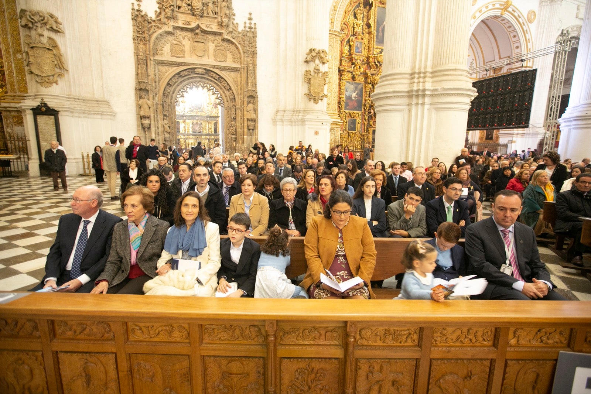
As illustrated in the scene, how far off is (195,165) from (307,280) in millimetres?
6803

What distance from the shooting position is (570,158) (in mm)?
9984

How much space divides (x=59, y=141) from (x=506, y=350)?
14943 mm

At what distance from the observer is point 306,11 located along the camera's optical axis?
14.1 meters

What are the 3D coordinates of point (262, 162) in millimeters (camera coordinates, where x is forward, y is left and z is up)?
(7895, 908, 954)

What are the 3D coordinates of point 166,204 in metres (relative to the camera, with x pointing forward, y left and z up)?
(3.97, 1.78, -0.11)

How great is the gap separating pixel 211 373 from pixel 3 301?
1.28 metres

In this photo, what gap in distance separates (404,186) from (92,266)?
15.8 ft

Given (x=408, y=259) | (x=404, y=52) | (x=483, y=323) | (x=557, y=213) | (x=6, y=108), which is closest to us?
(x=483, y=323)

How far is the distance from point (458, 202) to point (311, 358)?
3.21 metres

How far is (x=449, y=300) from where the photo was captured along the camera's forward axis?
181cm

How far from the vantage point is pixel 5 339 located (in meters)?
1.68

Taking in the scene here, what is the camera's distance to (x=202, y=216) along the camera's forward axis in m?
2.76

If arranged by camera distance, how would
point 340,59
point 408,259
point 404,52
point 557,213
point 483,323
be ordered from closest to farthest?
point 483,323
point 408,259
point 557,213
point 404,52
point 340,59

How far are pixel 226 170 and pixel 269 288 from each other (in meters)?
2.75

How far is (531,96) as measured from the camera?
15.5 meters

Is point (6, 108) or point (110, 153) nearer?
point (110, 153)

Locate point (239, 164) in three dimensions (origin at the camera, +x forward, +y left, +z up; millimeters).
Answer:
(7145, 1391, 799)

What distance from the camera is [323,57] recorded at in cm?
1424

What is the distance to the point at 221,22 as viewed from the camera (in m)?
14.4

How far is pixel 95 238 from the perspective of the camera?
261cm

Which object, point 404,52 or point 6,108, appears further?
point 6,108

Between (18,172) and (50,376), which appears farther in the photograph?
(18,172)
